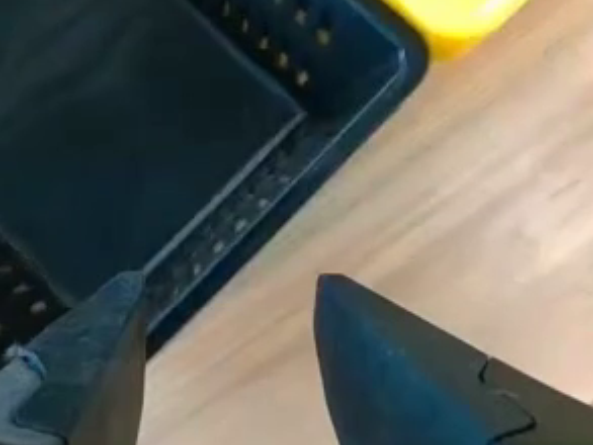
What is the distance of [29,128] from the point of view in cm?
21.7

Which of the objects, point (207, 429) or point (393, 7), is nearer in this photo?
point (393, 7)

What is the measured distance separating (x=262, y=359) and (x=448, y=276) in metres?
0.070

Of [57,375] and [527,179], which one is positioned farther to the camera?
[527,179]

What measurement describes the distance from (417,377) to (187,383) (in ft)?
0.546

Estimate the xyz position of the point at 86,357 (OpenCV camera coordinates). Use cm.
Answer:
(-2.4, 1.5, 7.1)

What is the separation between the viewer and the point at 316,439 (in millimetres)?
230

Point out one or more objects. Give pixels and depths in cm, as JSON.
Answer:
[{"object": "black basket", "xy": [39, 87], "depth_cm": 21.8}]

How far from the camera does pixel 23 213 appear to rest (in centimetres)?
21.6

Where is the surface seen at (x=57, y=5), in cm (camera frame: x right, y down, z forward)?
(-8.5, -7.7, 22.0)

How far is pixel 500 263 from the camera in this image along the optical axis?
23.9 cm

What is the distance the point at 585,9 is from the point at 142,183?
16.8cm

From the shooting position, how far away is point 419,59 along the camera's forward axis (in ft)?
0.491

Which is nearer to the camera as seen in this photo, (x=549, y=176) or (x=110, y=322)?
(x=110, y=322)

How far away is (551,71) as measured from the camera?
0.245m

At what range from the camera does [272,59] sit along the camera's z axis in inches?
8.31

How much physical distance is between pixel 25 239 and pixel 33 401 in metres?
0.170

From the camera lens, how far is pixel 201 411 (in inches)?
8.97
